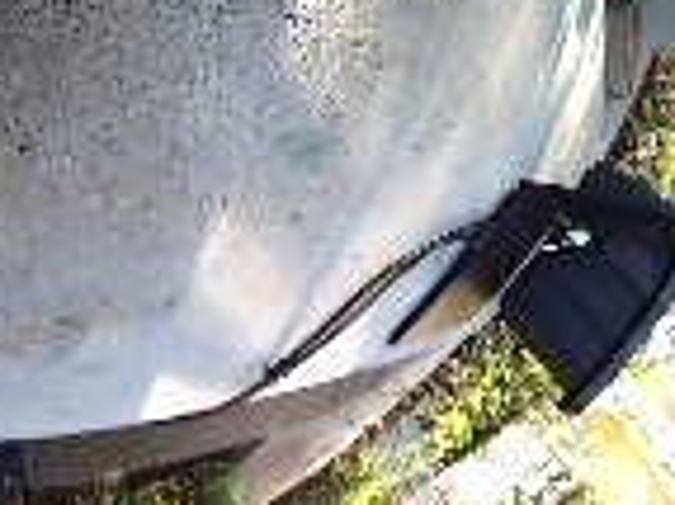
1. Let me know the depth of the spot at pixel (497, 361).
About 154.9 in
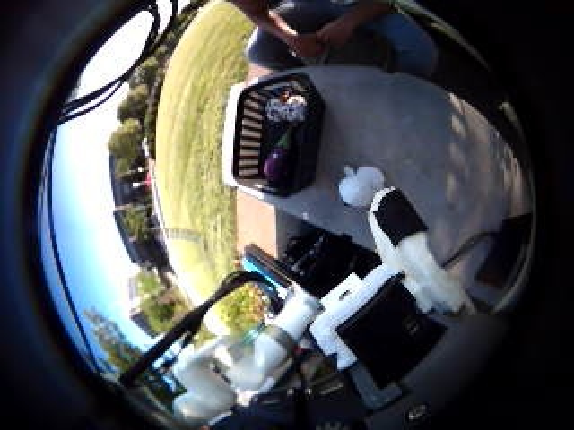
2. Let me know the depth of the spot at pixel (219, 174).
About 69.0 in
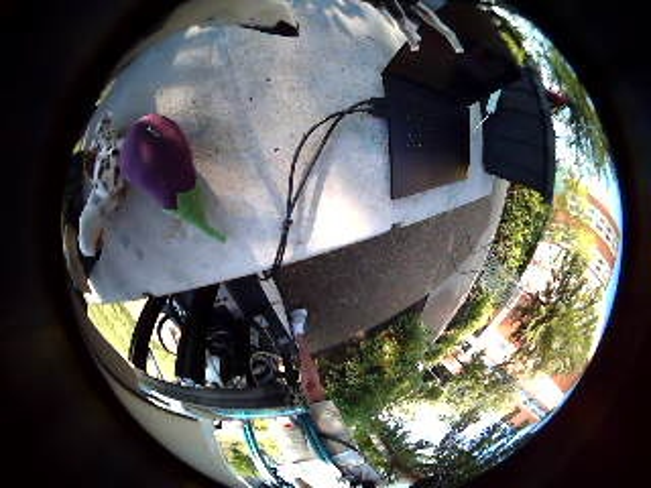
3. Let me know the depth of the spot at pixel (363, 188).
About 10.7 in
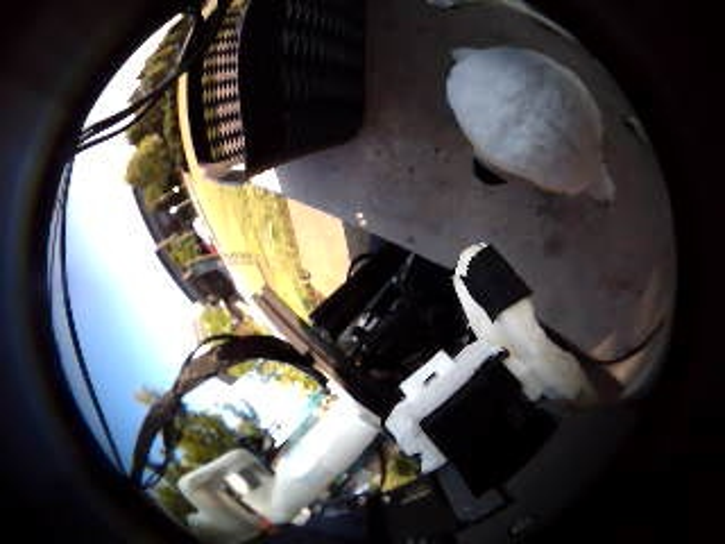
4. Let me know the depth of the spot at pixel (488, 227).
About 6.2 in
